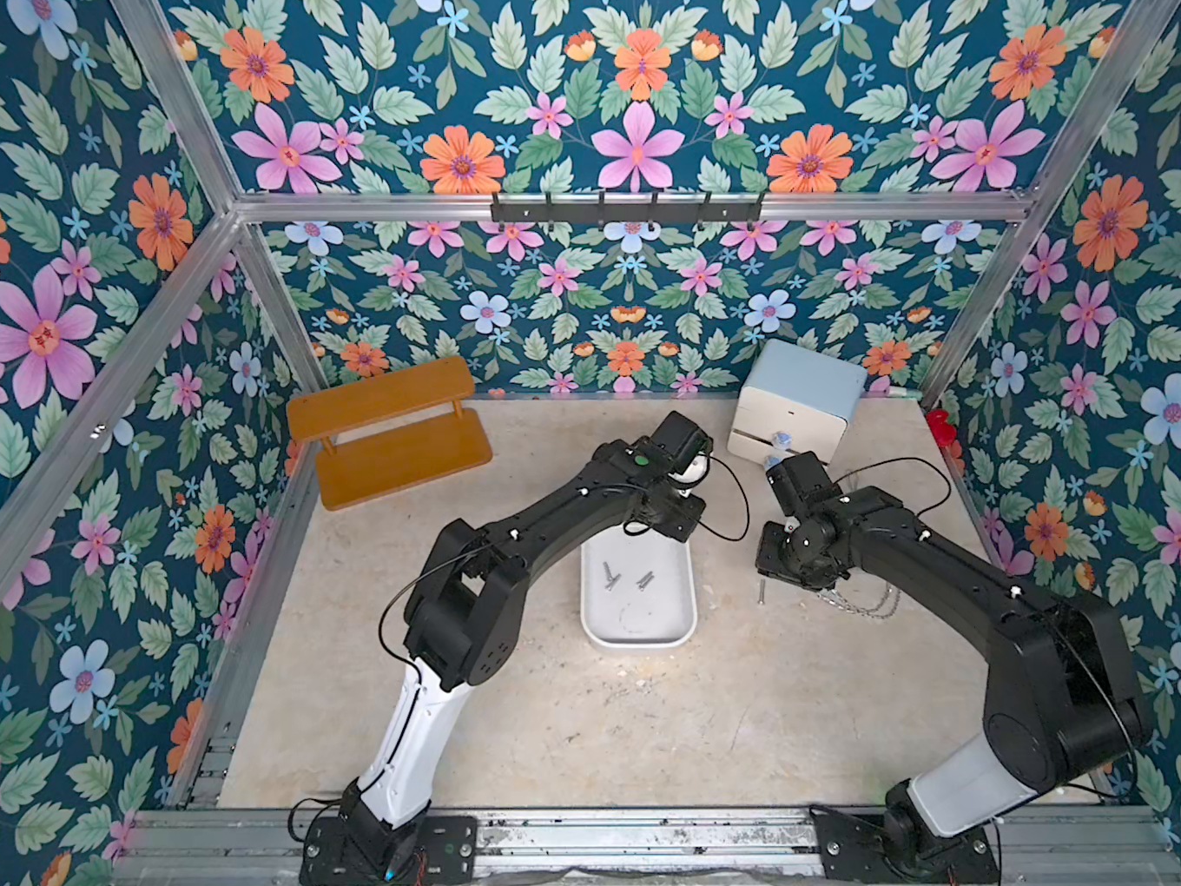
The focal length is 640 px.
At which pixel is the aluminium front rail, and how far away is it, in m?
(607, 878), 0.732 m
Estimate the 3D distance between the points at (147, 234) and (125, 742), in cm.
62.9
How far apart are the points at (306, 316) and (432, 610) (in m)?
0.76
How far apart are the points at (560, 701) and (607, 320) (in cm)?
63.9
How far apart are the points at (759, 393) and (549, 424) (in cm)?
38.9
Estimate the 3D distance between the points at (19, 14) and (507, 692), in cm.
91.6
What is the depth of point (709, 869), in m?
0.74
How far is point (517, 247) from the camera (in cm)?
102.6
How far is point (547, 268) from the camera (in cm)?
105.4
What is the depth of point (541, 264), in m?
1.05
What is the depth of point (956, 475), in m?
1.16
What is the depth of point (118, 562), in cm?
76.7
